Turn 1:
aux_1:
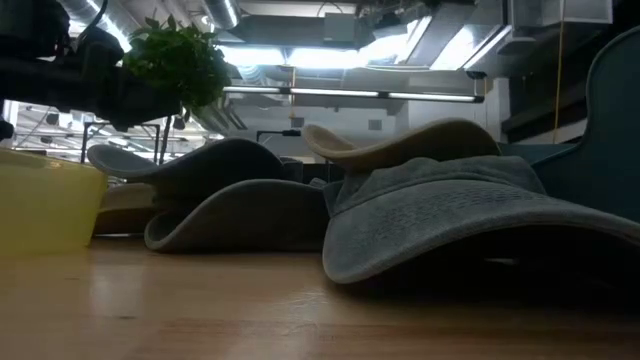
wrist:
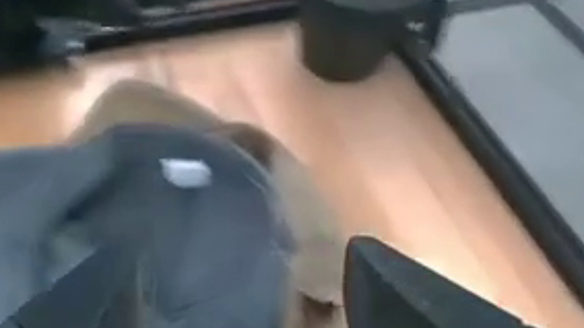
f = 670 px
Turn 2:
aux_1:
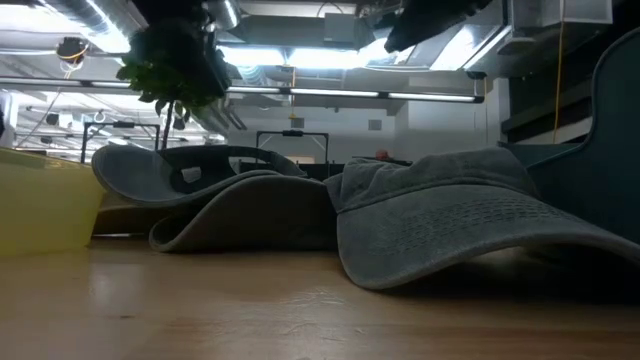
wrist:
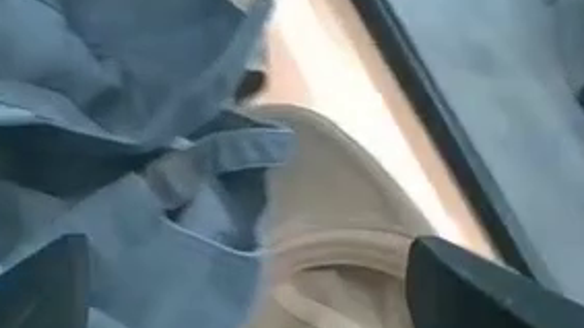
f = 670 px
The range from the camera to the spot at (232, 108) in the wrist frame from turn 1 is 0.61 metres.
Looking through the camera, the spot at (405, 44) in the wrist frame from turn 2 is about 0.58 metres away.
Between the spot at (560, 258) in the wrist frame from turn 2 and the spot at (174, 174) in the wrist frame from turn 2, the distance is 2.23 metres.
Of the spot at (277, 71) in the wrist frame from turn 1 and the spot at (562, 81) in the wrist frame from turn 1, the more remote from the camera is the spot at (562, 81) in the wrist frame from turn 1.
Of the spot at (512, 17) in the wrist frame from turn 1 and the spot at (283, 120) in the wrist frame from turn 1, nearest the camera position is the spot at (283, 120) in the wrist frame from turn 1.
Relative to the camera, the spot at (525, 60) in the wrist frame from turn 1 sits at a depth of 2.15 metres.
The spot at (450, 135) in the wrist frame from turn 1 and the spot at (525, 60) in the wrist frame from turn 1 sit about 1.65 metres from each other.
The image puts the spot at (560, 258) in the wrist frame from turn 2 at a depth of 2.33 metres.
